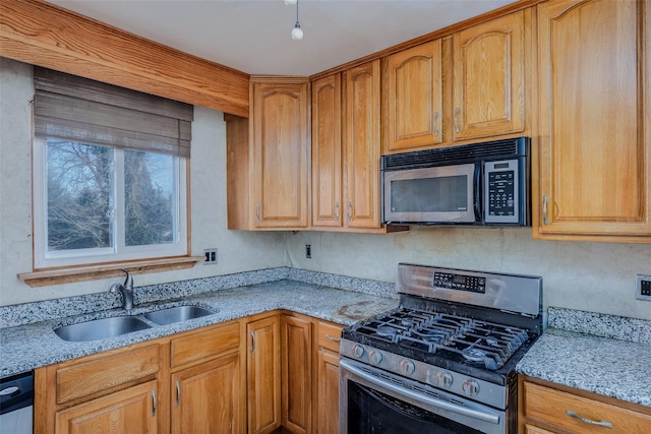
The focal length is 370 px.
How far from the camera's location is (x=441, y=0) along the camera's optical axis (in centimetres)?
161

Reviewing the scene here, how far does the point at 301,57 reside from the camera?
2209 millimetres

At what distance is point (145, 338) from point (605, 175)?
208 centimetres

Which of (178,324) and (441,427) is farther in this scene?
(178,324)

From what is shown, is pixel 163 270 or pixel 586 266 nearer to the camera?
pixel 586 266

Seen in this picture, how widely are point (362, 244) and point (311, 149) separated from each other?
75cm

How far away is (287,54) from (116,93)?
3.32 ft

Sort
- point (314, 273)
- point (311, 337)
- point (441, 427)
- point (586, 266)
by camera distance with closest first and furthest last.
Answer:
1. point (441, 427)
2. point (586, 266)
3. point (311, 337)
4. point (314, 273)

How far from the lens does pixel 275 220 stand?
2.56 meters

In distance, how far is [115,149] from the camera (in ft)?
7.26

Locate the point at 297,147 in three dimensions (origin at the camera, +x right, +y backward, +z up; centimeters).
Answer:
(-19, -255, 48)

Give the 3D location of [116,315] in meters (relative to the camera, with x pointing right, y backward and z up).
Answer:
(-1.15, -2.04, -0.54)

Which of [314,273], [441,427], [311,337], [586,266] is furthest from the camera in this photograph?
[314,273]

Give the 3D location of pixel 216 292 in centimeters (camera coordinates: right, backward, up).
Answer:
(-77, -262, -53)

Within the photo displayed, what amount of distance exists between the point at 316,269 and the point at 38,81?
6.76 ft

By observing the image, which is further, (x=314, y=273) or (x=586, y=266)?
(x=314, y=273)

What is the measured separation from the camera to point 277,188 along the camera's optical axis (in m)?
2.56

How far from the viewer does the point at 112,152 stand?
2203 millimetres

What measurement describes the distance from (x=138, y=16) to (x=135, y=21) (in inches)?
2.4

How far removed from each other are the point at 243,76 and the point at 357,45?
834 mm

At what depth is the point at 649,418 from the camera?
1164mm

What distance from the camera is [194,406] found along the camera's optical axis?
193cm

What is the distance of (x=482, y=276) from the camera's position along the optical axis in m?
1.98
